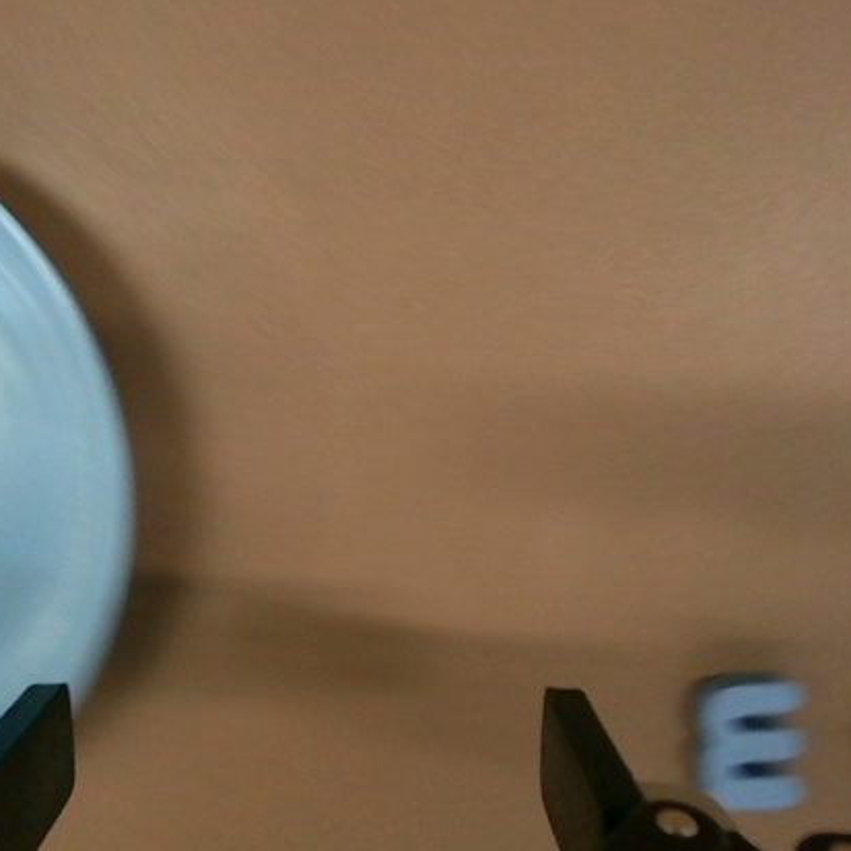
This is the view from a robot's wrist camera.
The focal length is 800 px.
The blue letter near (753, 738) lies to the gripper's right.
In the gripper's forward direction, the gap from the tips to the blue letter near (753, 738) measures 4.9 centimeters.
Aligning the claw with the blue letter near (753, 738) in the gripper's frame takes 11.8 centimeters to the right and 2.5 centimeters down.
